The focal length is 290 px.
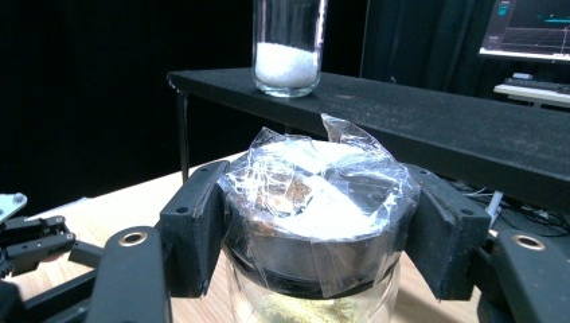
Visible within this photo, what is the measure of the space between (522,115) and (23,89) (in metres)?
1.295

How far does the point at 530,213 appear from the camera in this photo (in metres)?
1.701

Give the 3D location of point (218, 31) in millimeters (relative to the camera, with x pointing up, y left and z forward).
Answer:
(580, 295, 1303)

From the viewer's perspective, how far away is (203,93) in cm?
29.7

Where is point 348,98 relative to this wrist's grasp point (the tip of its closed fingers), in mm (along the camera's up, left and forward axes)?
(62, -49, 148)

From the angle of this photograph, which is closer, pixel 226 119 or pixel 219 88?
pixel 219 88

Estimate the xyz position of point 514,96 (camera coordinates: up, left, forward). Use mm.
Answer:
(266, -937, 1181)

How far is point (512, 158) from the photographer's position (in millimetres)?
145

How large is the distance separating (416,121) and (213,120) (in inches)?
51.30

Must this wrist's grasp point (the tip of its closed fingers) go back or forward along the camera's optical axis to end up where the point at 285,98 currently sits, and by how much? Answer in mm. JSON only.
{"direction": "forward", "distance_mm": 128}

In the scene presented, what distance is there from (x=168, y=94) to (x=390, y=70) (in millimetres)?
1068

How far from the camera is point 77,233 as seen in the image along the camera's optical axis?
0.394 m

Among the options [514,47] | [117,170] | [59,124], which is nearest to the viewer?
[59,124]

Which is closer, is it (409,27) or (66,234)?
(66,234)

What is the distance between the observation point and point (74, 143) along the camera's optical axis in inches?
43.73

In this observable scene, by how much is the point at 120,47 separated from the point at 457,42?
1.855m

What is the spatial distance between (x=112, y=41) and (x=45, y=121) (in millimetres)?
372

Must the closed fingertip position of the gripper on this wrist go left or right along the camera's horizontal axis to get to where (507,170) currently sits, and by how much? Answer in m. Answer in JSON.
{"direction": "right", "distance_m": 0.098}

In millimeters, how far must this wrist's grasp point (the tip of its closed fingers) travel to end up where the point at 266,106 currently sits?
139

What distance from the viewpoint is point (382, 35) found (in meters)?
1.428

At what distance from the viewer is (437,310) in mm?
317

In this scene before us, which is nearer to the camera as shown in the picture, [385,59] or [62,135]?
[62,135]

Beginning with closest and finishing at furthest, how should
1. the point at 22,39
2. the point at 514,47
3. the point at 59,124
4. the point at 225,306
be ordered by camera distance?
the point at 225,306
the point at 22,39
the point at 59,124
the point at 514,47

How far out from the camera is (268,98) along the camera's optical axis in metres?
0.238

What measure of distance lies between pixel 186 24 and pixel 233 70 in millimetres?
991

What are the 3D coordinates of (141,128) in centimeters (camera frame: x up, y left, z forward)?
(14.1, 61.1, 124.8)

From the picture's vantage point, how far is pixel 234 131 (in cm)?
151.8
